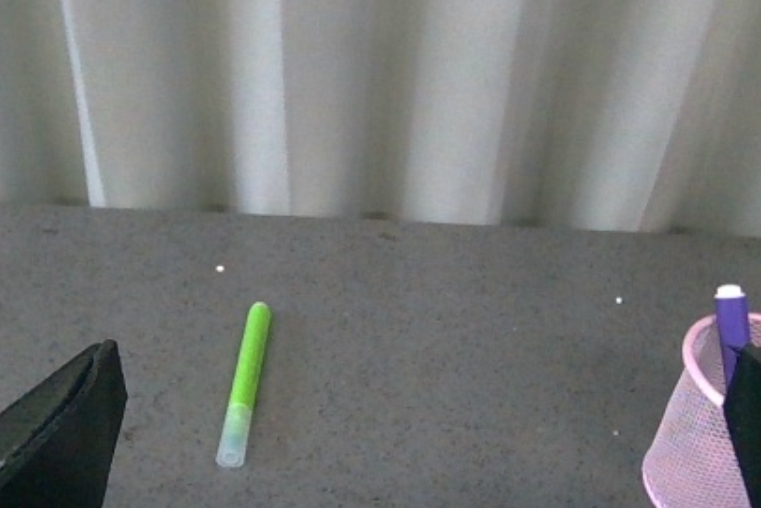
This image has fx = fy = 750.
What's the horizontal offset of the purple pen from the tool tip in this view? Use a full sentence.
With respect to the gripper tips, the lateral displacement of the purple pen is 18.7 centimetres to the right.
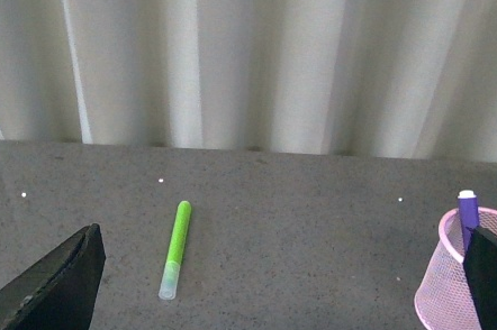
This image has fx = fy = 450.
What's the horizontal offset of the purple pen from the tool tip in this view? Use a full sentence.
With respect to the gripper tips, the lateral displacement of the purple pen is 18.7 centimetres to the right.
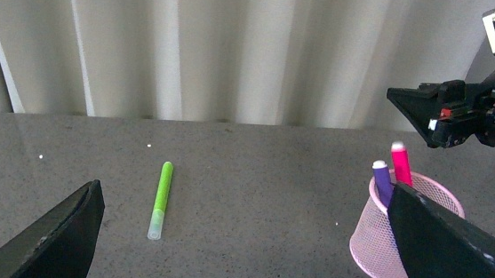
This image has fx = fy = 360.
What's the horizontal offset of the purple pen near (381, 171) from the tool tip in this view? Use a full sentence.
With respect to the gripper tips, the lateral displacement of the purple pen near (381, 171) is 16.7 centimetres to the right.
